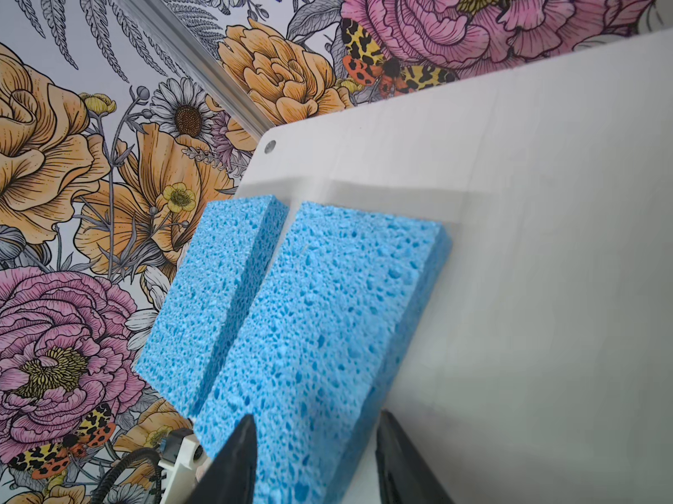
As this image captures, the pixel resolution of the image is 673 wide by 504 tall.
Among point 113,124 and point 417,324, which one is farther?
point 113,124

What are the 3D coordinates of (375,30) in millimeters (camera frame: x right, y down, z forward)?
(45, -245, 349)

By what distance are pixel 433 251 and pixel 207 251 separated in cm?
14.3

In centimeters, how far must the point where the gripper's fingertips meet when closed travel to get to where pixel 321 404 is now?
0.7

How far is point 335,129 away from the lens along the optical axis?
7.21 inches

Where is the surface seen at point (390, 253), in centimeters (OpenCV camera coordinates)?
(2.0, 0.1, 10.9)

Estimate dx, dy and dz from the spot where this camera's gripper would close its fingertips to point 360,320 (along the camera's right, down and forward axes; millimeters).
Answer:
(15, -31, 11)

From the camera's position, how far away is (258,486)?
98 mm

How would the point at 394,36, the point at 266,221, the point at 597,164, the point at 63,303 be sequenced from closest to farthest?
1. the point at 597,164
2. the point at 266,221
3. the point at 394,36
4. the point at 63,303

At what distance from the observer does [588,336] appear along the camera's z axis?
0.082 m

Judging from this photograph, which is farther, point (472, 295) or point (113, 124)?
point (113, 124)

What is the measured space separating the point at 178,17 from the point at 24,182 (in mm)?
344

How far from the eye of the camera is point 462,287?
0.104 metres

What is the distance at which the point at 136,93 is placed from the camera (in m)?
0.475

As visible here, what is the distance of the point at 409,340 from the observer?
0.104 metres

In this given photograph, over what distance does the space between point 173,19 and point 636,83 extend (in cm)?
61.0

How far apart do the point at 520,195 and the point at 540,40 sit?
0.900ft

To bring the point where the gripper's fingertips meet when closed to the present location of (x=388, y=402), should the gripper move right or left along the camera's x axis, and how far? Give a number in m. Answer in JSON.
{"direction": "right", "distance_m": 0.024}

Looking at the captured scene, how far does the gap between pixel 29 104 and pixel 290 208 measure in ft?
1.635

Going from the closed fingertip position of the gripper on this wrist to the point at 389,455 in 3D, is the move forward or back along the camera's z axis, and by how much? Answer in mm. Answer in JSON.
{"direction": "back", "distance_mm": 17}

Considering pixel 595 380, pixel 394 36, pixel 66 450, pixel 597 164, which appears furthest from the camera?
pixel 66 450

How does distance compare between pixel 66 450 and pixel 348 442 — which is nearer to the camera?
pixel 348 442

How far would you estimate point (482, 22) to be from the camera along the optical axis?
0.967 ft

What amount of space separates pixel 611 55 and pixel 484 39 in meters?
0.245

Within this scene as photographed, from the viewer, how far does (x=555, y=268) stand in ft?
0.303

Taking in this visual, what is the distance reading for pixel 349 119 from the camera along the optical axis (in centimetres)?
18.1

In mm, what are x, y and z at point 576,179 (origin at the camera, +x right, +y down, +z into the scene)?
(79, -22, 100)
